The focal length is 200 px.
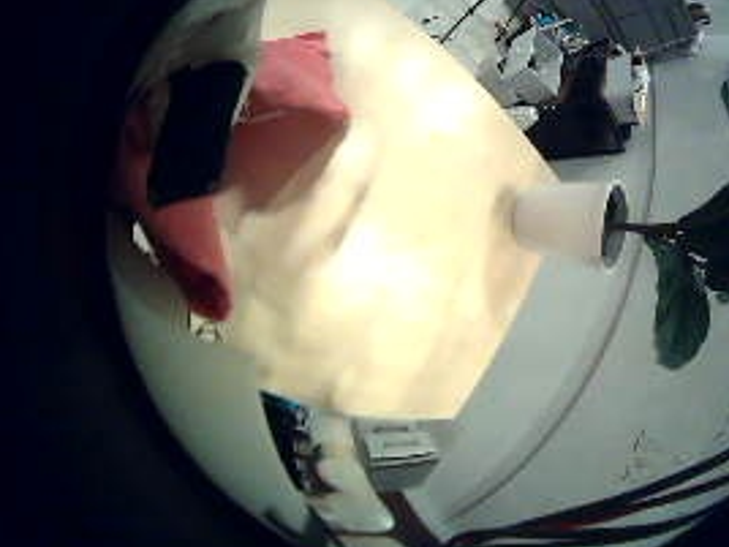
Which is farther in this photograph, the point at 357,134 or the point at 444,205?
the point at 444,205

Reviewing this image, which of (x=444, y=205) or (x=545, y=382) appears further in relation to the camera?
(x=545, y=382)

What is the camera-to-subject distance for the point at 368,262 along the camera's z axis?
0.360m

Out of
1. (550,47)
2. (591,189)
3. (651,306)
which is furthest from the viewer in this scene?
(550,47)

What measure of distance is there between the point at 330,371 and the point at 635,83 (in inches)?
66.97

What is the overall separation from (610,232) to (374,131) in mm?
541

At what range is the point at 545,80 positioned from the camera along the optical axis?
495 mm

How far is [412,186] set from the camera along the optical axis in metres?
0.320

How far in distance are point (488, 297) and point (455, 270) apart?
121mm

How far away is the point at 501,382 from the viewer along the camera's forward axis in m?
0.814

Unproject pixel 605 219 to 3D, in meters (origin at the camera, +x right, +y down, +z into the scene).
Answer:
(0.484, -0.084, 0.208)

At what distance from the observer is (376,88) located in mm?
260

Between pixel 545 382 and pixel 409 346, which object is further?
pixel 545 382

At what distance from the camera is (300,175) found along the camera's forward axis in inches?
12.08

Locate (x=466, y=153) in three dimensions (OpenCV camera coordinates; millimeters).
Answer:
(172, -221, 301)

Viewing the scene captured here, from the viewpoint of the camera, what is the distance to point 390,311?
1.295ft

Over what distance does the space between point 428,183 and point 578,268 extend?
2.681 ft

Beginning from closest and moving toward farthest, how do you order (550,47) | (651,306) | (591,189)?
(591,189), (651,306), (550,47)

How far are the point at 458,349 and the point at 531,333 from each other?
583mm

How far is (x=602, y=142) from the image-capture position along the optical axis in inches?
15.14

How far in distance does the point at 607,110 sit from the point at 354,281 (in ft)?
4.025

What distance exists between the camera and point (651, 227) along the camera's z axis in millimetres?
85

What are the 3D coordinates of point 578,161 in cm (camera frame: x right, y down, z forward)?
(119.4, -62.4, 60.3)
